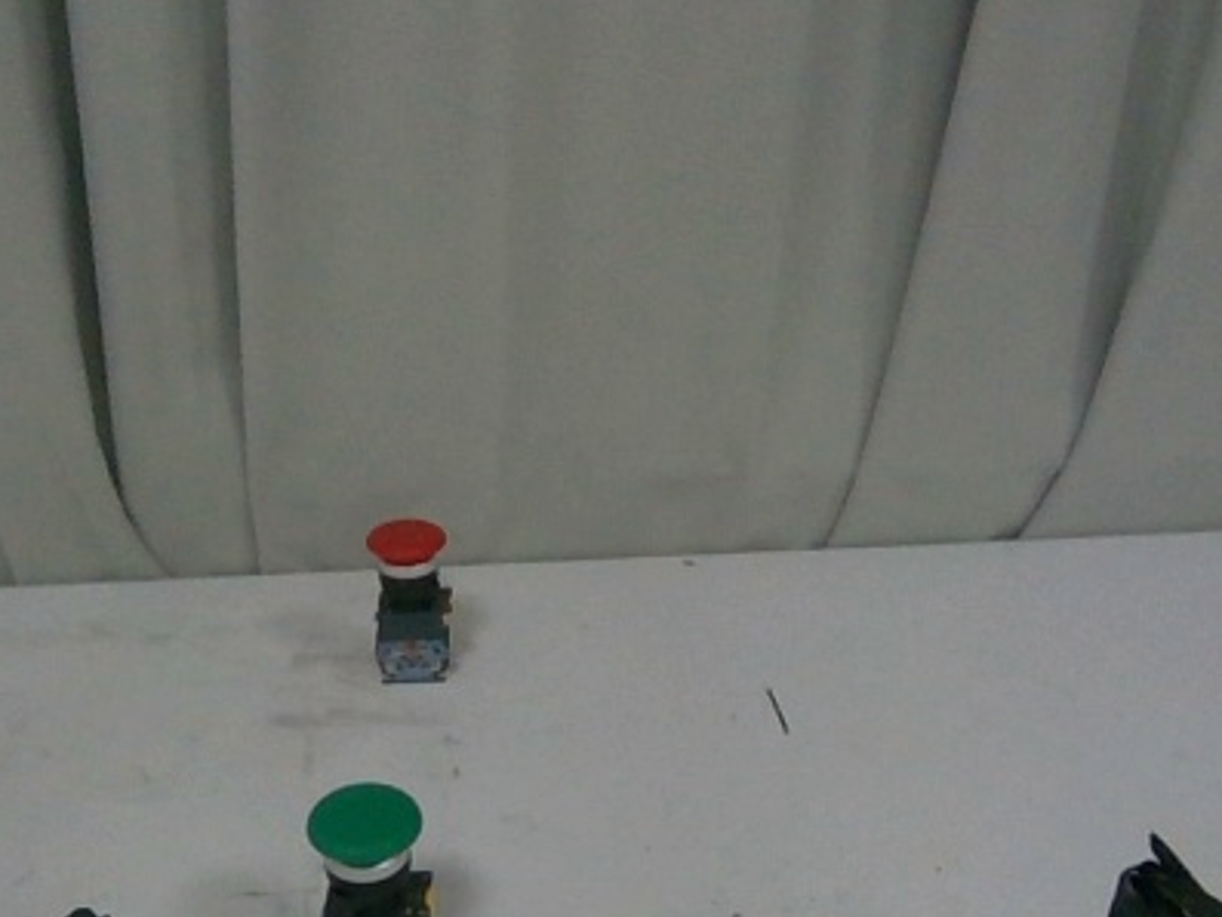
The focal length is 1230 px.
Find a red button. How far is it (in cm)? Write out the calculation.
Pixel: (407, 540)
Edges: (367, 541), (444, 541)
Apparent size = 444 - 367 = 77 px
Real size ≈ 3.6 cm
Distance = focal length · real size / apparent size = 1230 · 3.6 / 77 = 57.5 cm
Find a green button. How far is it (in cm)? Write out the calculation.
Pixel: (364, 823)
Edges: (309, 824), (420, 824)
Apparent size = 420 - 309 = 111 px
Real size ≈ 3.6 cm
Distance = focal length · real size / apparent size = 1230 · 3.6 / 111 = 39.9 cm
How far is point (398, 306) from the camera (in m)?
0.609
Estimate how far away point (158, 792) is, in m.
0.541
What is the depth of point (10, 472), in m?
0.651
